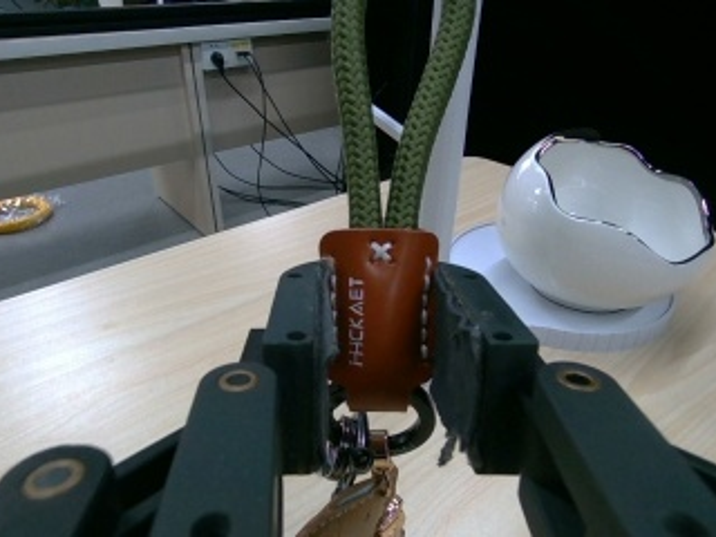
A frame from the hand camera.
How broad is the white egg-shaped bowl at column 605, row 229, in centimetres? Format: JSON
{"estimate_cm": 12.2}
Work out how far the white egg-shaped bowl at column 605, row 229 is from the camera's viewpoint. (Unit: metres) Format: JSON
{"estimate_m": 0.276}
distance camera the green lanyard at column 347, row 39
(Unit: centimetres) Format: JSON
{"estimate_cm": 10.2}
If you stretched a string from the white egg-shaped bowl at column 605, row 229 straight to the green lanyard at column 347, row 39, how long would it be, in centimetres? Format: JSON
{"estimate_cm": 23.1}
